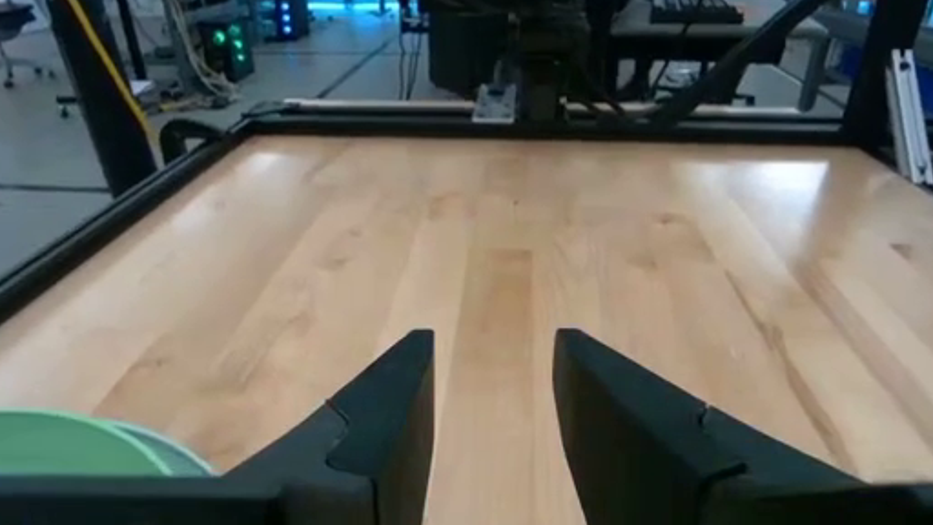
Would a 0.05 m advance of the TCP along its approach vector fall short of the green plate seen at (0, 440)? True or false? true
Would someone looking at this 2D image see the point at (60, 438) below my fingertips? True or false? true
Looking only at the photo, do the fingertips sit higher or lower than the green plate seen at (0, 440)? higher
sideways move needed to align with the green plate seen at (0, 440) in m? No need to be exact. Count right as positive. -0.20
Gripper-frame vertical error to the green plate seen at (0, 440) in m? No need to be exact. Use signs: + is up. -0.10
